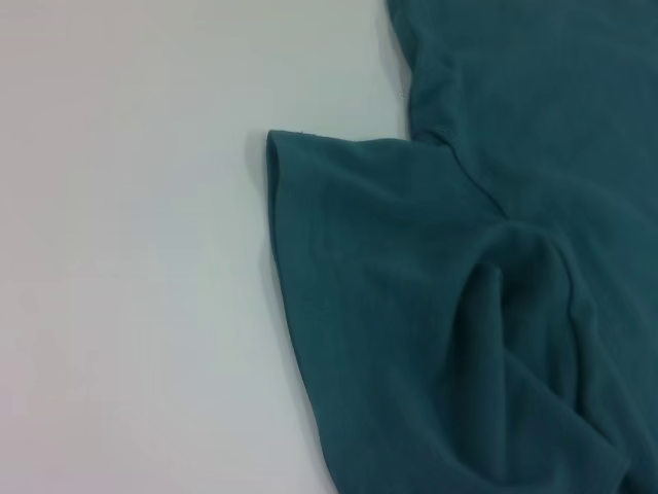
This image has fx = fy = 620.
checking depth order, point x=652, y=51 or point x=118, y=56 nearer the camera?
point x=118, y=56
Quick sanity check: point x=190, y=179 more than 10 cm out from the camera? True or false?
true
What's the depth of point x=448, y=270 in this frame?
24.8 cm
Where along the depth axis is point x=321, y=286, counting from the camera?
23.0 cm
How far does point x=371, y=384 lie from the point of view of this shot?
21.9 cm
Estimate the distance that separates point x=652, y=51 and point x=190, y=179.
32.5 cm
